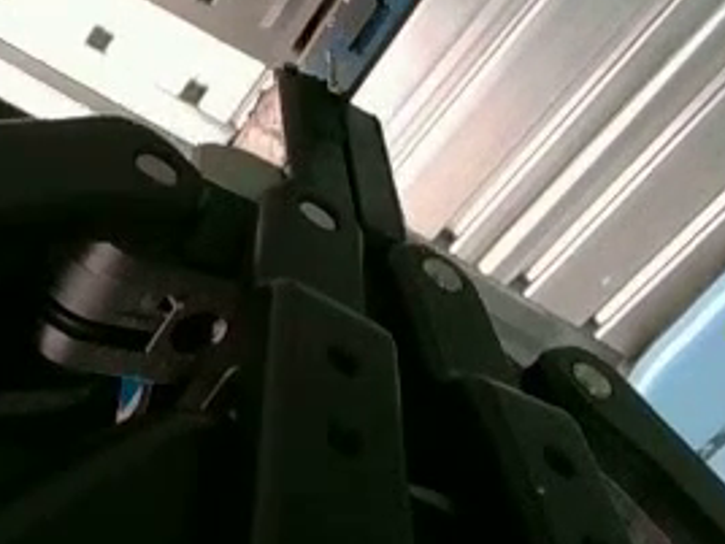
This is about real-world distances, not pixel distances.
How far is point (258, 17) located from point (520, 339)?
186mm

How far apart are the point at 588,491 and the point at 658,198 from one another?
352 millimetres

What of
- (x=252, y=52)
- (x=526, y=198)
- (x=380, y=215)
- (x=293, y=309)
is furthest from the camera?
(x=526, y=198)

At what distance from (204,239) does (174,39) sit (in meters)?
0.278

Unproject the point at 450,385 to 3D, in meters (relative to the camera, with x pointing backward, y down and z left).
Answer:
(-0.111, 0.011, -0.009)

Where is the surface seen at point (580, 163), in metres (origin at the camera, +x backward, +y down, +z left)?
(-0.422, -0.042, -0.083)

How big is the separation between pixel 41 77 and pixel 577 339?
0.247 metres

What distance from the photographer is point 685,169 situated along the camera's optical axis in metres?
0.427

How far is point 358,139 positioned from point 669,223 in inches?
12.19

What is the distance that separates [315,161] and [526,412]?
0.168ft

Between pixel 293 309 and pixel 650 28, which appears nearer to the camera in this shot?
pixel 293 309

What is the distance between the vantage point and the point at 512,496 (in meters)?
0.094

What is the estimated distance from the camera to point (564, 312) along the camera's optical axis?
0.464m

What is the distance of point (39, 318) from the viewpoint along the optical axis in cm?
10.9

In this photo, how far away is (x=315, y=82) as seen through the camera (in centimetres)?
16.7

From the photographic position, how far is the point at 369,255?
0.136 meters

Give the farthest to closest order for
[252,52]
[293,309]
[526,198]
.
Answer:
1. [526,198]
2. [252,52]
3. [293,309]

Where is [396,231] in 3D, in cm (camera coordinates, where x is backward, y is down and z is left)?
(-14.0, -0.5, -0.4)

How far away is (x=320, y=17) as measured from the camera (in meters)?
0.359

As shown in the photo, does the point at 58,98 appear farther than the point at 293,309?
Yes

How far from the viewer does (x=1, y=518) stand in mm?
72

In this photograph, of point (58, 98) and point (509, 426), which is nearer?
point (509, 426)

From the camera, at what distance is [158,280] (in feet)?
0.365
